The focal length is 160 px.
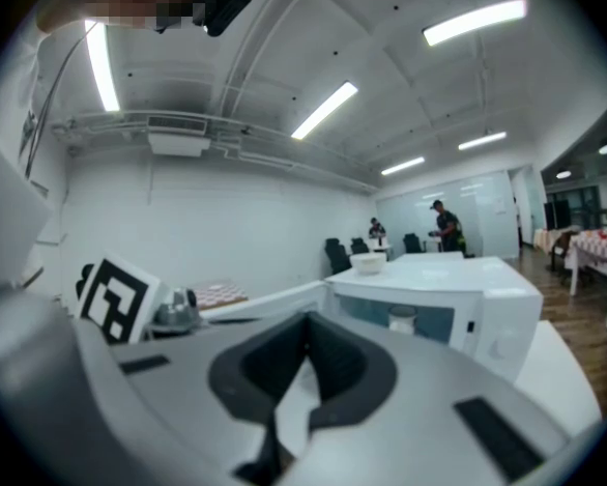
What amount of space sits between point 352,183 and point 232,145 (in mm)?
3665

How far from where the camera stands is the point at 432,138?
312.2cm

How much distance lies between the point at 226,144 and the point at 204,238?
174.7 cm

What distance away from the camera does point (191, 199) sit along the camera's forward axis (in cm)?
246.1

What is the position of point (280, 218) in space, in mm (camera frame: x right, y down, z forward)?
(-520, -554, 3422)

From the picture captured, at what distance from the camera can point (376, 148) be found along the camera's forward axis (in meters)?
4.189

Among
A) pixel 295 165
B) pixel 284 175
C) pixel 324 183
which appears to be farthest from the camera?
pixel 324 183

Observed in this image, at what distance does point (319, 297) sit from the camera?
380mm

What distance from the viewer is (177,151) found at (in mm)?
2103

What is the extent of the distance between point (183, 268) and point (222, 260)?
69.1 cm

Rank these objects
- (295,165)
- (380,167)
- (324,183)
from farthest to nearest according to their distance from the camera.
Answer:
(380,167) → (324,183) → (295,165)

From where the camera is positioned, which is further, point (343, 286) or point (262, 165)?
point (262, 165)

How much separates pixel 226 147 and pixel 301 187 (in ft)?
6.643

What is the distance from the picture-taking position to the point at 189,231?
2.402m

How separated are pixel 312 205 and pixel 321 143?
5.872ft

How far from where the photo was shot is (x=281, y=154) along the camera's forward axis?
122.26 inches

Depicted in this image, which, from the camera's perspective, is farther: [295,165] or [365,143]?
[365,143]

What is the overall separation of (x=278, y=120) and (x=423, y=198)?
4.727 metres

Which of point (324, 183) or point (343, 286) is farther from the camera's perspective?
point (324, 183)

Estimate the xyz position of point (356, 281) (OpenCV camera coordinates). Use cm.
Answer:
(12.9, 9.3, 36.2)

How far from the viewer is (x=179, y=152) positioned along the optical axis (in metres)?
2.151

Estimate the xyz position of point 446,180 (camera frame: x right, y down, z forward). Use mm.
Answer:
(4314, -1839, 3478)

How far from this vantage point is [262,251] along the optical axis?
3.116 meters
